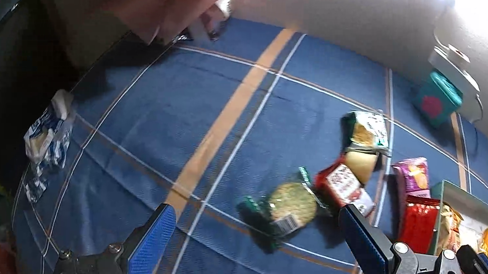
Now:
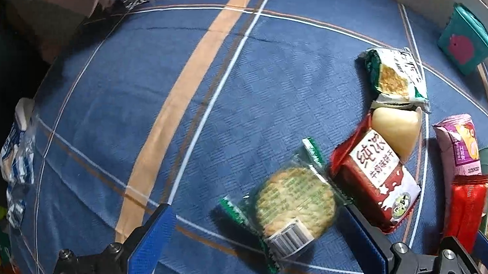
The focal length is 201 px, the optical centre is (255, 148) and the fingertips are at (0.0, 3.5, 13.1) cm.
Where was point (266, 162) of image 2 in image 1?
[275, 178]
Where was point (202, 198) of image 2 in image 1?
[232, 196]
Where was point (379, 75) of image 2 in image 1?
[354, 130]
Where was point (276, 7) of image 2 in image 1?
[291, 71]
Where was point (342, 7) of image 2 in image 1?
[339, 74]
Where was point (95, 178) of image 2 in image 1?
[141, 174]
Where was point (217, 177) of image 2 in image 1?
[243, 184]
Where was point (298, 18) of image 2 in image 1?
[306, 82]
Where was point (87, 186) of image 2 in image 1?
[133, 179]
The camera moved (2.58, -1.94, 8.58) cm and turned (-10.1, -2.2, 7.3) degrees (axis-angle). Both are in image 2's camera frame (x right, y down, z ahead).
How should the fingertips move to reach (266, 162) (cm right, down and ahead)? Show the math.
In image 1: (275, 178)
Lens distortion: small
Without the rotation = (275, 178) rotated by (10.1, 2.2, -7.3) degrees = (284, 139)
Parallax in y = 139 − 162 = -23 px
Pixels from centre = 139 − 148 = -9 px
Depth = (focal length × move down − pixels from centre × move ahead) ÷ parallax = (201 × (-1.94) − (-9) × 8.58) ÷ (-23) = (-389.94 − (-77.22)) ÷ (-23) = -312.72 ÷ (-23) = 13.6 cm
Right of the camera = (x − centre x) × depth ÷ focal length = (266 − 255) × 13.6 ÷ 201 = 0.7 cm
Down from the camera = (y − centre y) × depth ÷ focal length = (162 − 148) × 13.6 ÷ 201 = 0.9 cm
From the fingertips = (right, down, depth) − fingertips = (0.7, 0.9, 13.6) − (0.0, 3.5, 13.1) = (0.7, -2.6, 0.5) cm
Is that point where the fingertips would close? no
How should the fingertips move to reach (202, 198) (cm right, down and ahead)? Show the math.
In image 1: (232, 196)
Lens distortion: too large to triangulate
Depth ≈ 14.0 cm
Right of the camera ≈ -3.9 cm
Down from the camera ≈ 3.7 cm
From the fingertips = (right, down, depth) − fingertips = (-3.9, 3.7, 14.0) − (0.0, 3.5, 13.1) = (-3.9, 0.2, 0.9) cm
Is that point where the fingertips would close? maybe
